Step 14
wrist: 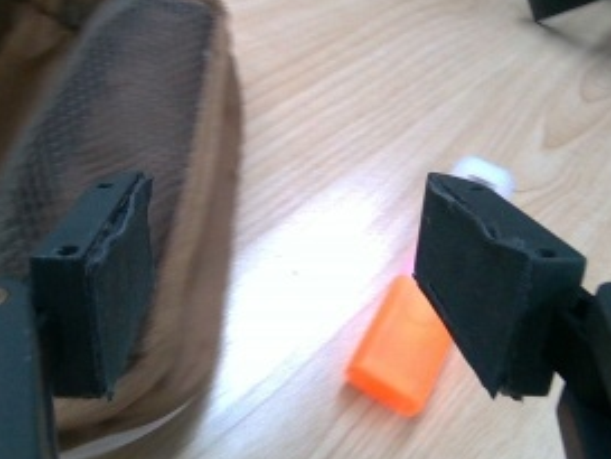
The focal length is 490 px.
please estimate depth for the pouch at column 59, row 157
Around 14.2 centimeters

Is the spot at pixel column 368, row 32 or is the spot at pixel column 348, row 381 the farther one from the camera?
The spot at pixel column 368, row 32

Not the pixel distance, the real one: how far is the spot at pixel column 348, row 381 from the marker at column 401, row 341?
Around 2.3 centimeters

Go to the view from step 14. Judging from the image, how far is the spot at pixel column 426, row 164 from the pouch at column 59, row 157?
Around 16.1 centimeters

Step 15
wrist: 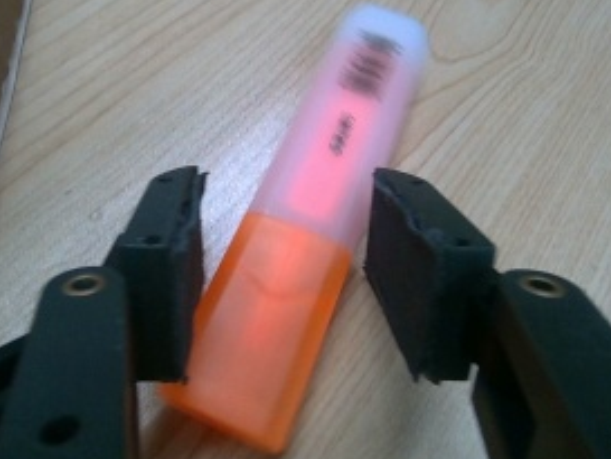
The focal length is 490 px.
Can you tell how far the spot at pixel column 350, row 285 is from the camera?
Around 11.4 centimeters

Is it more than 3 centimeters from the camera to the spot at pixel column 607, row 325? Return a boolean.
True

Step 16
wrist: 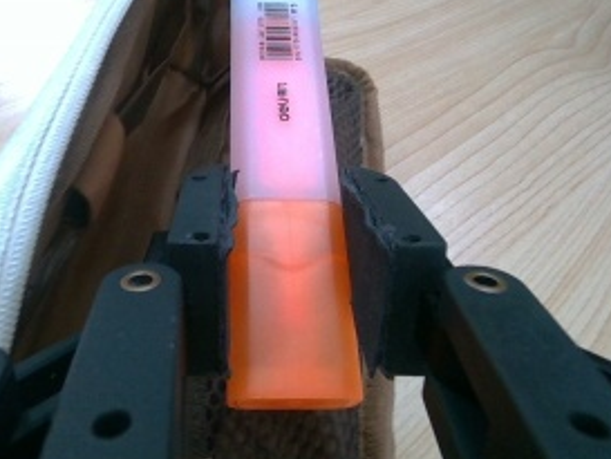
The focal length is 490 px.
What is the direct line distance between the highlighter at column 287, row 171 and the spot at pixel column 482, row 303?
Around 5.2 centimeters

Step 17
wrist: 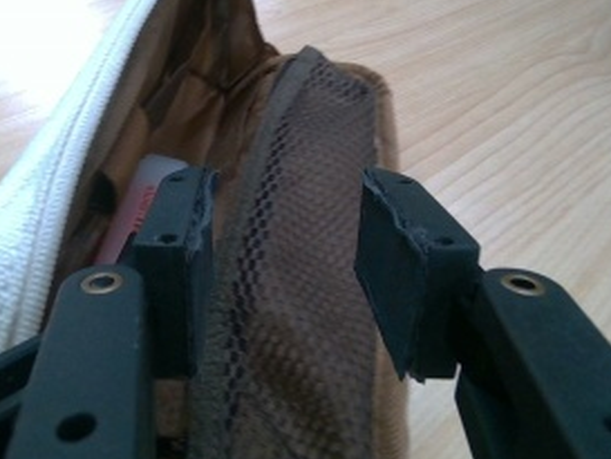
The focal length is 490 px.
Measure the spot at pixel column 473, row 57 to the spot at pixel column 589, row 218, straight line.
Around 13.7 centimeters

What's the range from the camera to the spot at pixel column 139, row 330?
Around 6.3 centimeters

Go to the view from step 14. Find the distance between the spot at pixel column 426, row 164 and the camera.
Around 23.4 centimeters

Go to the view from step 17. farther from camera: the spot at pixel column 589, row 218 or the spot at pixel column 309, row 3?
The spot at pixel column 309, row 3

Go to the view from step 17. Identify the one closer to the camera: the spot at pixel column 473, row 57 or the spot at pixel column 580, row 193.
The spot at pixel column 580, row 193

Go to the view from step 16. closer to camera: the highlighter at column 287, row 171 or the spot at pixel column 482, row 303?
The spot at pixel column 482, row 303

